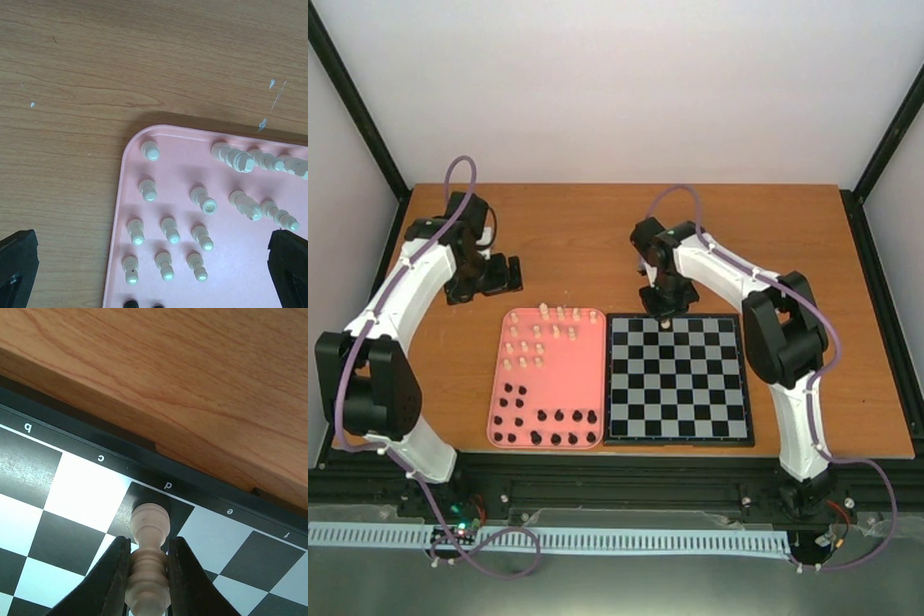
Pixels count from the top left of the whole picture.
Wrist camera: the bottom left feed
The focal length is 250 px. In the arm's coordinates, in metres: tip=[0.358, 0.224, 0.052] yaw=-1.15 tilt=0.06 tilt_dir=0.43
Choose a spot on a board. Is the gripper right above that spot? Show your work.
Board: at (19, 462)
Where the gripper would land: (150, 550)
Offset right in the image ≈ -0.057 m
Offset up in the image ≈ 0.027 m
Image right, in the arm's axes = (cos(yaw), sin(yaw)) = (cos(-1.15), sin(-1.15)) = (0.408, -0.913)
Image up, in the arm's axes = (-sin(yaw), cos(yaw)) = (0.913, 0.408)
Move = offset right · image right + offset up · image up = -0.057 · (0.408, -0.913) + 0.027 · (0.913, 0.408) = (0.001, 0.063) m
New position = tip + move = (0.358, 0.224) + (0.001, 0.063) = (0.359, 0.287) m
Distance to move = √(0.001² + 0.063²) = 0.063 m
Lined up (within 0.02 m)? 0.063 ≥ 0.02, so no
